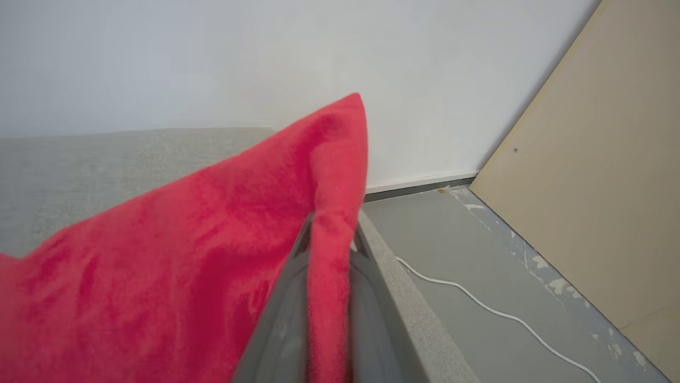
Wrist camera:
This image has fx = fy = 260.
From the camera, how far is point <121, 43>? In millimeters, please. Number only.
312
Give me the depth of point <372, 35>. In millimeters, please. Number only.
422
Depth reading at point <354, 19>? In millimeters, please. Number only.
399
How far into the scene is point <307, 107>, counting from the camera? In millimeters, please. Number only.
466
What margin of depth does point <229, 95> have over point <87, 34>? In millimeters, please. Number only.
112
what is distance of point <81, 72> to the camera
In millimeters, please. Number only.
311
